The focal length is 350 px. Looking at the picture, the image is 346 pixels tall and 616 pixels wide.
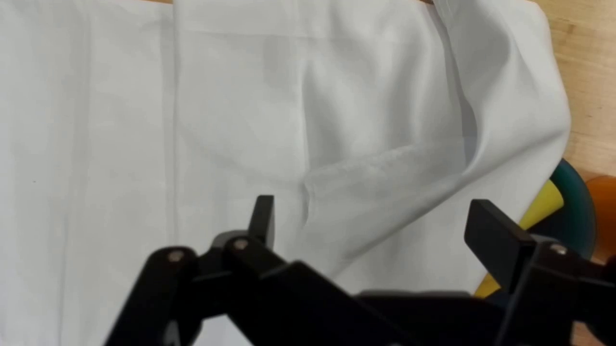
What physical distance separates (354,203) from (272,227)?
0.097m

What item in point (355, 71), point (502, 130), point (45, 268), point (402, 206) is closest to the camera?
point (502, 130)

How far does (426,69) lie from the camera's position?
9.13 inches

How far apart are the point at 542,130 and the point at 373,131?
10.2 centimetres

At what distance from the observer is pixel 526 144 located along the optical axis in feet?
0.613

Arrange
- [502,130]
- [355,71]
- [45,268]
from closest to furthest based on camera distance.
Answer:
[502,130] → [355,71] → [45,268]

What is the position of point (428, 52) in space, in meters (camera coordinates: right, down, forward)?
(0.080, -0.081, 0.236)

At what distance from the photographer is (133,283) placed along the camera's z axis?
0.286 m

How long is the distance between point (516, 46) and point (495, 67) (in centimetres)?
1.5

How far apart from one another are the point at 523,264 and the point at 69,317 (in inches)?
12.96

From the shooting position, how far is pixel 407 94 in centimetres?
23.8

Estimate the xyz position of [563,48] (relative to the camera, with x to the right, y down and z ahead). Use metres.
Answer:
(0.189, -0.093, 0.263)

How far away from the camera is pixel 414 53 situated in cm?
24.4

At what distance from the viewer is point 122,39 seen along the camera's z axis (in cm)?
26.2

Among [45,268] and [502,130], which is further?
[45,268]

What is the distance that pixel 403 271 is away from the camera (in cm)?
21.3

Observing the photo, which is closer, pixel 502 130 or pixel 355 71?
pixel 502 130

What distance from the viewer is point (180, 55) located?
0.262m

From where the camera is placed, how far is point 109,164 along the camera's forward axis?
0.274m

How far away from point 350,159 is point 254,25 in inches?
4.72

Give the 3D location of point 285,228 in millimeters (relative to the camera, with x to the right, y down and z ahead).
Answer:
(-18, 43, 277)

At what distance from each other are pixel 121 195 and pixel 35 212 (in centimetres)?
7.0

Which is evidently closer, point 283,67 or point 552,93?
point 552,93
